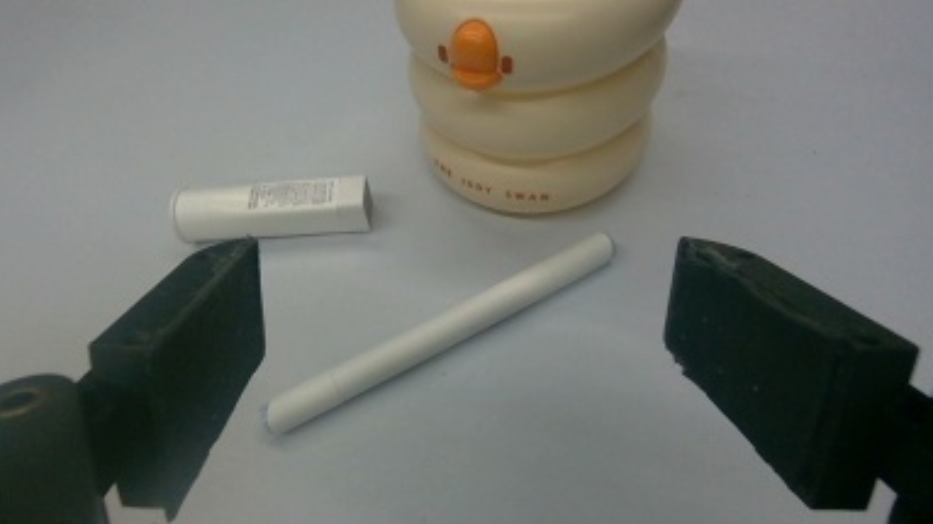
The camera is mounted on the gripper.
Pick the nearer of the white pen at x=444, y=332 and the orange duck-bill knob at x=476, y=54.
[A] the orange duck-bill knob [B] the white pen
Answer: A
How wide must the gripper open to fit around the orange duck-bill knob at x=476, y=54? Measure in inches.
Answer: 0.7in
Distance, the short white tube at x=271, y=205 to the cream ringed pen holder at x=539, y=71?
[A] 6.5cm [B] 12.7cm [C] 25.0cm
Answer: B
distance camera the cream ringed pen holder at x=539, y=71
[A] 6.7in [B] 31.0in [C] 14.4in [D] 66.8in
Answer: A
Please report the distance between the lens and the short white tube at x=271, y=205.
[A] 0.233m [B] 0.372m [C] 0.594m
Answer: A
